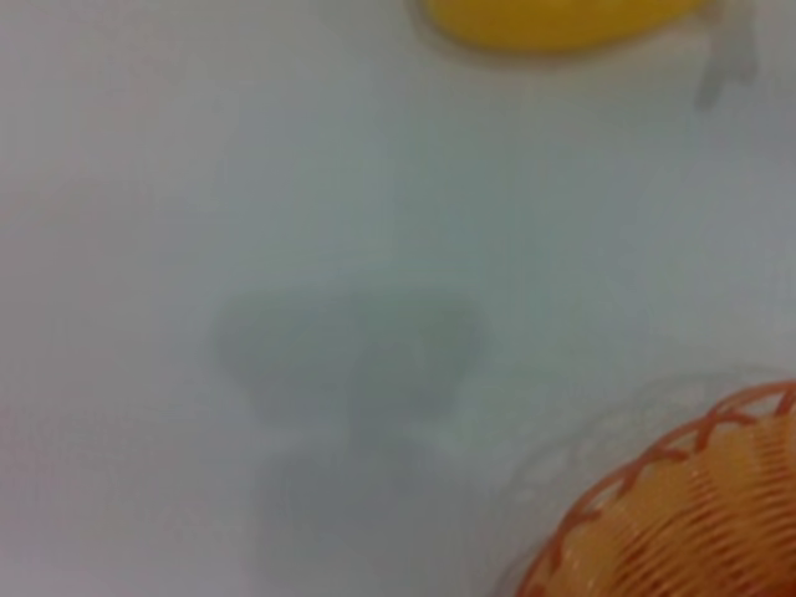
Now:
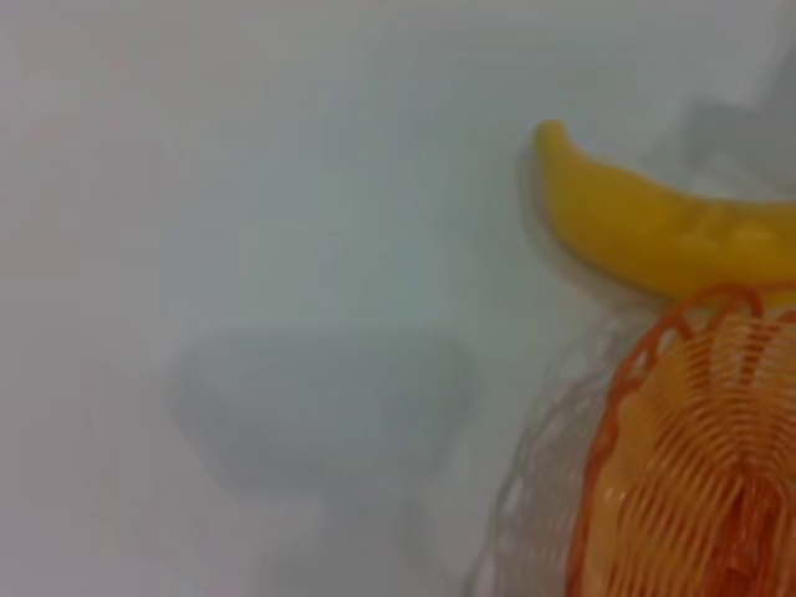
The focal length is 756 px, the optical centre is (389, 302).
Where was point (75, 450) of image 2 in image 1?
[137, 288]
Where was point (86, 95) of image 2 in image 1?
[57, 37]
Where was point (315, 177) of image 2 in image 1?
[257, 50]
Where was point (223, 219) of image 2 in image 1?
[194, 102]
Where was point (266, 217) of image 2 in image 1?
[227, 91]
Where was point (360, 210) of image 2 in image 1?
[299, 67]
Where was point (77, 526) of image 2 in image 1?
[155, 334]
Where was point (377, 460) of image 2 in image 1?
[357, 240]
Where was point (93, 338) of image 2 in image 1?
[125, 212]
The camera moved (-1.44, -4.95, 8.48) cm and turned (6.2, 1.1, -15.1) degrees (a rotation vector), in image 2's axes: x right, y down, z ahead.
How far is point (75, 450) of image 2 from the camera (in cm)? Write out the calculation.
Same point in image 1: (137, 288)
Lens distortion: small
Corrected for the turn = (137, 288) rotated by (-6.2, -1.1, 15.1) degrees = (123, 302)
Disparity in y = 302 − 450 = -148 px
Pixels from centre = 302 − 302 = 0 px
Depth = (focal length × move down − pixels from centre × move ahead) / disparity = (756 × (-4.95) − 0 × 8.48) / (-148) = (-3742.2 − 0) / (-148) = -3742.2 / (-148) = 25.3 cm
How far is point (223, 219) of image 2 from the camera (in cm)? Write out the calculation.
Same point in image 1: (194, 102)
Lens distortion: small
Corrected for the turn = (194, 102) rotated by (-6.2, -1.1, 15.1) degrees = (231, 141)
Disparity in y = 141 − 219 = -78 px
Pixels from centre = 141 − 302 = -161 px
Depth = (focal length × move down − pixels from centre × move ahead) / disparity = (756 × (-4.95) − (-161) × 8.48) / (-78) = (-3742.2 − (-1365.28)) / (-78) = -2376.92 / (-78) = 30.5 cm
